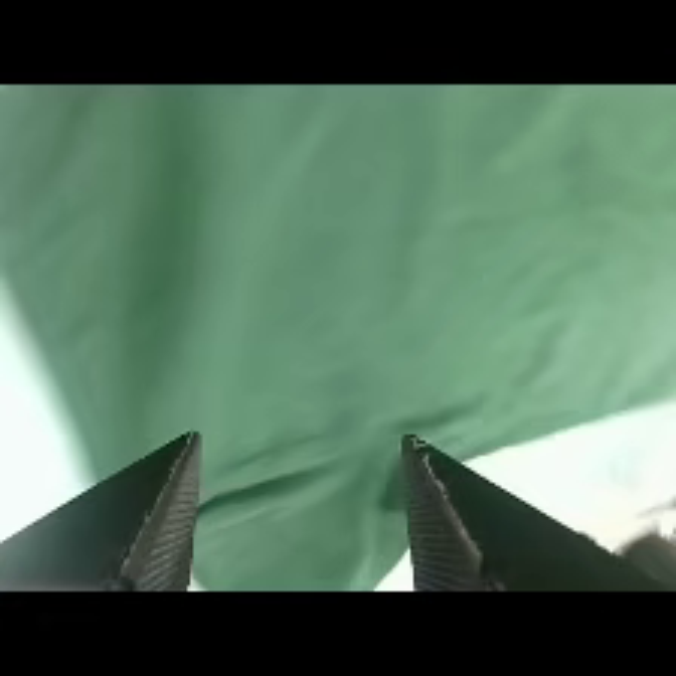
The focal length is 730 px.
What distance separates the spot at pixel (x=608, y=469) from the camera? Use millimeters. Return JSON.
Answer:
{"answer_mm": 613}
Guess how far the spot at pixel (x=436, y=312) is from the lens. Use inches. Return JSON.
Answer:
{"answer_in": 14.6}
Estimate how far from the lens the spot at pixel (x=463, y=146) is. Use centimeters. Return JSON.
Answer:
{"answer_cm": 31.7}
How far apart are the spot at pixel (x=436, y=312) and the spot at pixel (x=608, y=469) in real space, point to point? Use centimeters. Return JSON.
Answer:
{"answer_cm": 32.9}
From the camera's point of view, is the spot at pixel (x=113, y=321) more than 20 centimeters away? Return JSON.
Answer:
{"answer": true}
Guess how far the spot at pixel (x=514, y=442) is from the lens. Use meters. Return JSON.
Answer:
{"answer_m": 0.492}
